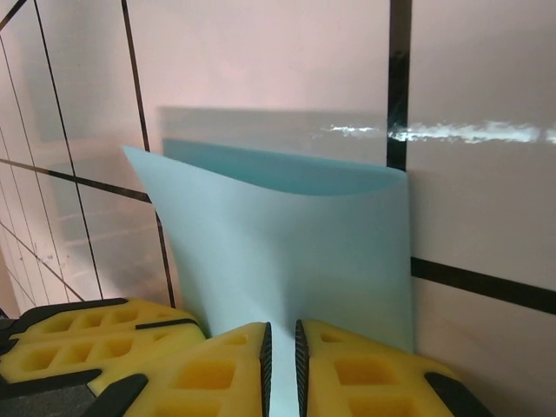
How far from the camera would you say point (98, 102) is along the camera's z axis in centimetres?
15.3

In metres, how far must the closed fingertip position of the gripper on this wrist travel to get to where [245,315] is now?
0.022

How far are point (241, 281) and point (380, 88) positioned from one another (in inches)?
2.77

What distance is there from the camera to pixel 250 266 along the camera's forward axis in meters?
0.103

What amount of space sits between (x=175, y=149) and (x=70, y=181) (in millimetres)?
132

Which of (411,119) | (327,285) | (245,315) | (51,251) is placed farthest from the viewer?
(51,251)

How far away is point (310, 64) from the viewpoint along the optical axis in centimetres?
7.2

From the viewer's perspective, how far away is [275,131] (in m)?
0.083

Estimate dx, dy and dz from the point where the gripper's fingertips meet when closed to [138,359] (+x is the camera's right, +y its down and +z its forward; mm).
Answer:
(-48, 14, 18)

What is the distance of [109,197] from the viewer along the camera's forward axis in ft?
0.562

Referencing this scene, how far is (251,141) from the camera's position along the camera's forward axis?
9.0 cm

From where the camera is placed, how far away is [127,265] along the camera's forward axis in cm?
17.7

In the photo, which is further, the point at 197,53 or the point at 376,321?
the point at 197,53

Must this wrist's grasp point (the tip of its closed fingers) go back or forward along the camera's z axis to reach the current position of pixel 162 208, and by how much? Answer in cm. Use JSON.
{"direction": "forward", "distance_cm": 3.6}

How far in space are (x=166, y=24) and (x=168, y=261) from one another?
8.7cm

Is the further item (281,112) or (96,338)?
(96,338)

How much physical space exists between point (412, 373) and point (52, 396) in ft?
0.325

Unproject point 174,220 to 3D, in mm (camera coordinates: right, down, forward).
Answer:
(-38, 3, 127)

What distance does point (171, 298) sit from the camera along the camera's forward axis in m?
0.150

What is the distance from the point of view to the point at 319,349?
7.2 cm

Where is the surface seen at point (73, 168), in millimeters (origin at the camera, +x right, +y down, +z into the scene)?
(-122, -26, 203)

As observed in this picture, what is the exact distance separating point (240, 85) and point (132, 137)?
0.070m

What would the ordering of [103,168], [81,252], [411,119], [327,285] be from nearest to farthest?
1. [411,119]
2. [327,285]
3. [103,168]
4. [81,252]

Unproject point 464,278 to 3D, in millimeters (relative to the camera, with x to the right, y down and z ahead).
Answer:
(33, 12, 61)

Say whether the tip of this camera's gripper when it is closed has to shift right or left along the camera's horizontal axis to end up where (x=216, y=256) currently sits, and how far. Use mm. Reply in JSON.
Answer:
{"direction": "left", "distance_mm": 22}

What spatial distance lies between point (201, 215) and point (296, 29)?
0.209 ft

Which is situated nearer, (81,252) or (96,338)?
(96,338)
